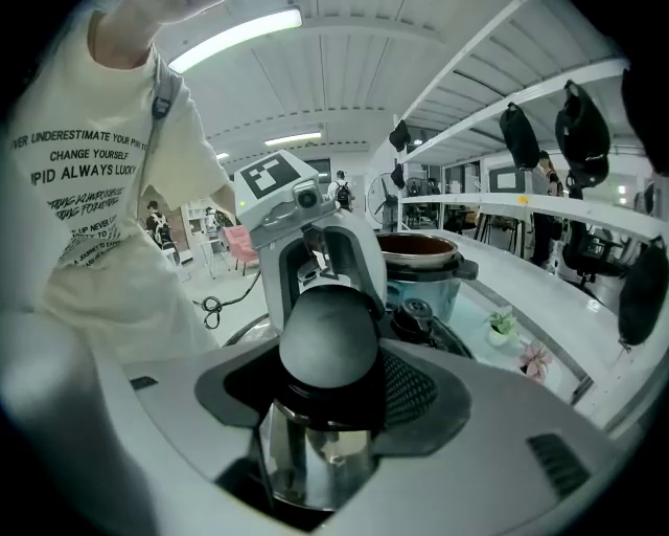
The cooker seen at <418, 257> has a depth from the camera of 23.6 cm.
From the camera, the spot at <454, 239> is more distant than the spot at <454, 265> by 102.8 cm.
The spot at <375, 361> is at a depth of 7.1 cm.
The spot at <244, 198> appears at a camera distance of 14.3 cm.
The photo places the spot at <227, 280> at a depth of 251.8 cm.
